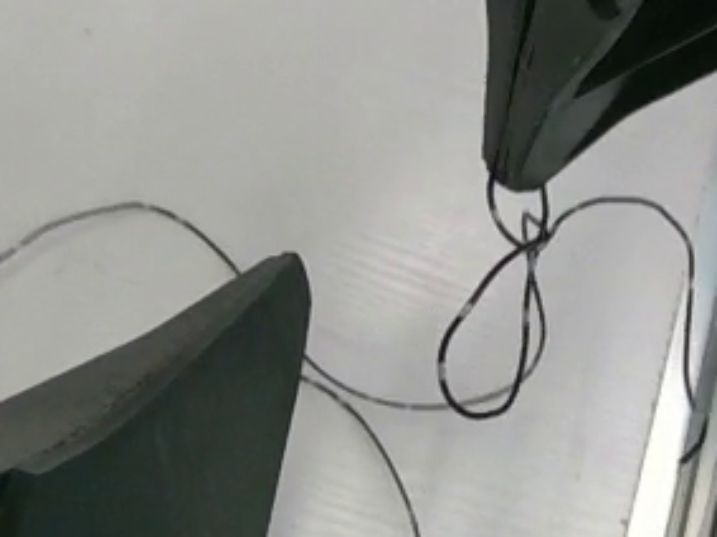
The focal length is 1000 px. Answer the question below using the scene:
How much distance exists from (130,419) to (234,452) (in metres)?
0.03

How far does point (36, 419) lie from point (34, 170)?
317 millimetres

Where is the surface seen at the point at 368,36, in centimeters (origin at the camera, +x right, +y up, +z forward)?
(0.4, 9.7, 41.5)

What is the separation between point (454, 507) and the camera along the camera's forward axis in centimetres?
35.9

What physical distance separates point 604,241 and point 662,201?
1.26 inches

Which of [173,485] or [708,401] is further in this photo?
[708,401]

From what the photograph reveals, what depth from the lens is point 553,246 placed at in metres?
0.39

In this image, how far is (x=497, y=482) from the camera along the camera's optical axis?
1.187ft

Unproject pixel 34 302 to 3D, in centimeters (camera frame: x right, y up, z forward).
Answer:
(-11.3, -1.1, 37.7)

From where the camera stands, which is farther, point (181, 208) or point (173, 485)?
point (181, 208)

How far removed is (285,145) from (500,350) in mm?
116

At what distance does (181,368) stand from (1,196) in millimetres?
308

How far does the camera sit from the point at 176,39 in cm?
41.1

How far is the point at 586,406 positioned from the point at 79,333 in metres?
0.18

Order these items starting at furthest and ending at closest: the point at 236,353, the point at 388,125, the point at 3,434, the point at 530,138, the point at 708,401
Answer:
the point at 388,125 > the point at 708,401 > the point at 530,138 > the point at 236,353 > the point at 3,434

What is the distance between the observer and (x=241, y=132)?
40.0cm

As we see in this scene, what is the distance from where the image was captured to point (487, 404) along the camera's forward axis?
14.57 inches

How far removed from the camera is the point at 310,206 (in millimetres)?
391

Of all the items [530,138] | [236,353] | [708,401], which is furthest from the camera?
[708,401]

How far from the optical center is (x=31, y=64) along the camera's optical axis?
0.41 meters

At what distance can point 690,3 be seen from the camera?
0.534 ft

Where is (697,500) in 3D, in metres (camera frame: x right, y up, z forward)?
(0.125, -0.086, 0.362)

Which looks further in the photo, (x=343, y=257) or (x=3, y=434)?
(x=343, y=257)
